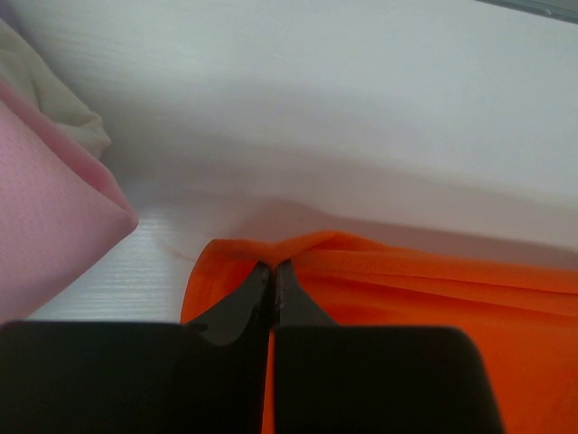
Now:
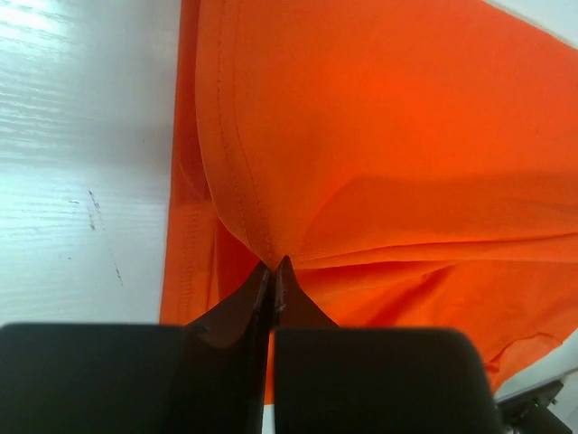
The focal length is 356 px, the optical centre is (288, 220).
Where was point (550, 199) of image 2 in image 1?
out of view
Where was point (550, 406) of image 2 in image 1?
out of view
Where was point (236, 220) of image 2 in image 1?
out of view
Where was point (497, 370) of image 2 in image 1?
out of view
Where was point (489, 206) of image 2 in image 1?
out of view
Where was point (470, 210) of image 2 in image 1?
out of view
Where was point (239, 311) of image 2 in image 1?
on the gripper
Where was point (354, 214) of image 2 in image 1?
out of view
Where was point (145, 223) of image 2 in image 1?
out of view
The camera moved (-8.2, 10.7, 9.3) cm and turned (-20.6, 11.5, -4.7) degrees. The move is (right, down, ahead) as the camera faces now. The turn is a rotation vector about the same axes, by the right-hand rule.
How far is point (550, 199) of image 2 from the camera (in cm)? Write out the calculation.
Match in image 1: out of view, so can't triangulate
Depth by eye ≈ 27.6 cm
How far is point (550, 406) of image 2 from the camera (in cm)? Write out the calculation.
Match in image 1: out of view, so can't triangulate
Depth by eye ≈ 66.5 cm
